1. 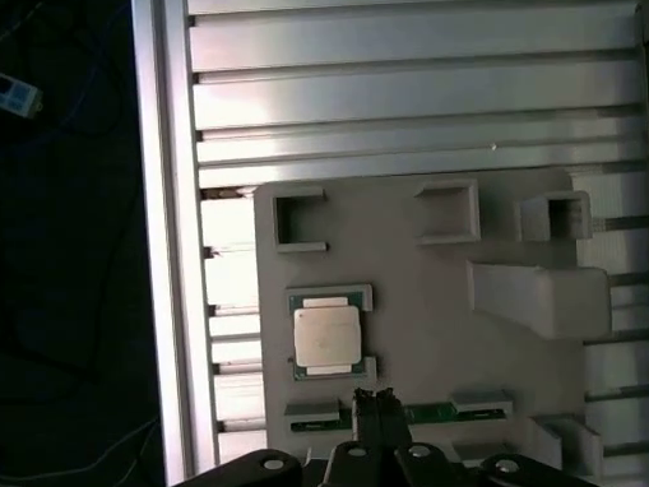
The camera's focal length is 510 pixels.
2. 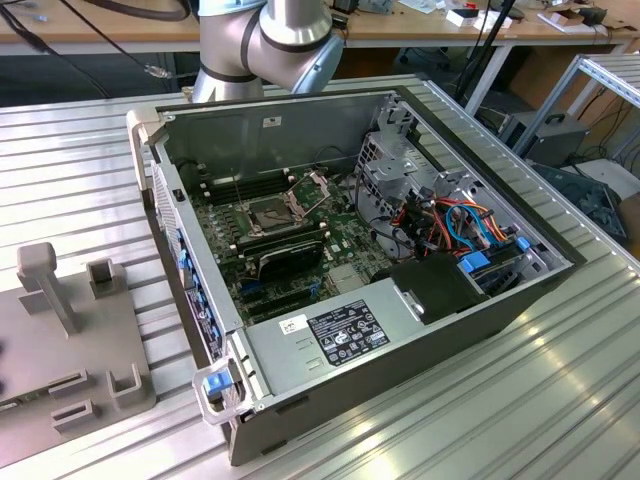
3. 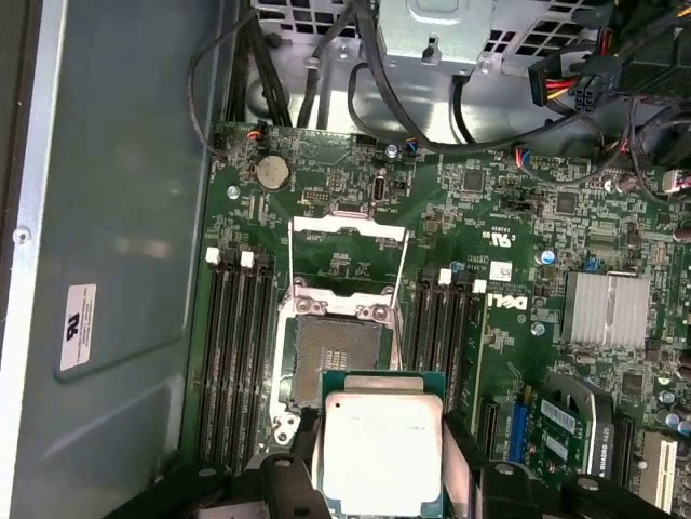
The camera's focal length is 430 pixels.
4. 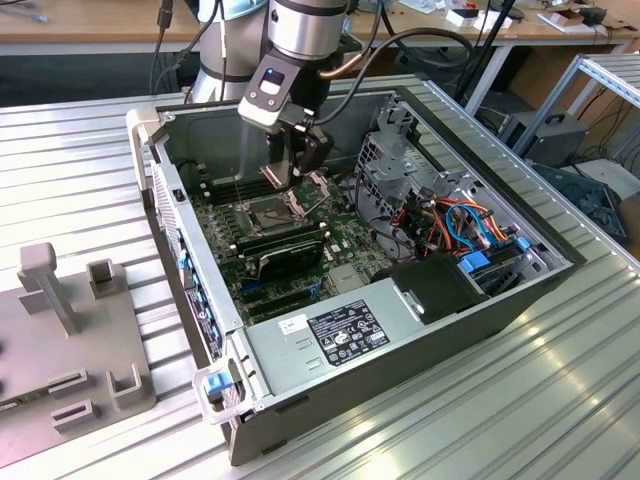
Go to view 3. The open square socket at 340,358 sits 262mm from the camera.
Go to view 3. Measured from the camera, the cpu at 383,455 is 148mm away.
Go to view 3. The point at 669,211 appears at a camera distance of 262mm.
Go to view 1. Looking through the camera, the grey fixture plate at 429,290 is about 337mm away.
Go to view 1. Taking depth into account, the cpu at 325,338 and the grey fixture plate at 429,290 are 77mm apart.
